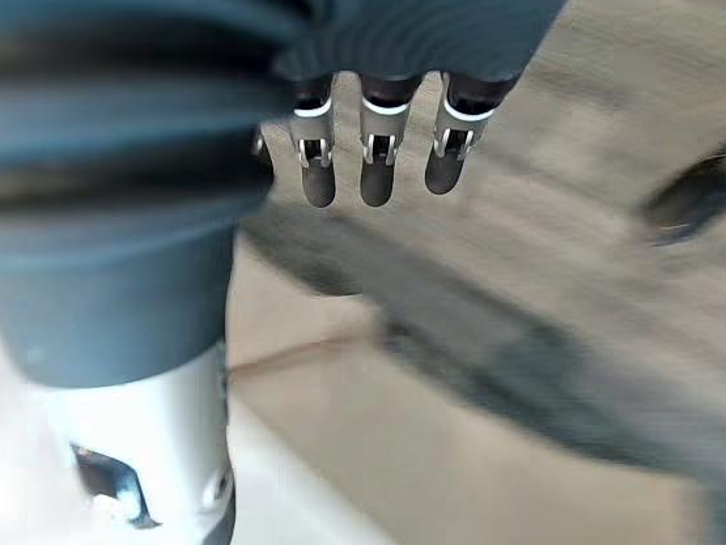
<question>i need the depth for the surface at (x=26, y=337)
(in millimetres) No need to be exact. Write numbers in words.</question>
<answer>fifty-six millimetres</answer>
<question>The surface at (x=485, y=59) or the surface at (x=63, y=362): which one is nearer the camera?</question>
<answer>the surface at (x=63, y=362)</answer>
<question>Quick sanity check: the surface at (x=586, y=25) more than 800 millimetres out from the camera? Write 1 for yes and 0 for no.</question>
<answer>0</answer>
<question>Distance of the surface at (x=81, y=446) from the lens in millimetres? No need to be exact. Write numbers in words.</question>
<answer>sixty-six millimetres</answer>
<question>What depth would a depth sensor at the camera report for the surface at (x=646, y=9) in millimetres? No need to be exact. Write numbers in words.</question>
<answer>five hundred twenty-three millimetres</answer>
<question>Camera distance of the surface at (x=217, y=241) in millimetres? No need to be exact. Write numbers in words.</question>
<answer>sixty-three millimetres</answer>
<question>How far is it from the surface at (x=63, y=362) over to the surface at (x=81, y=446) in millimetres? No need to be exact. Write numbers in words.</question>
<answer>nineteen millimetres</answer>
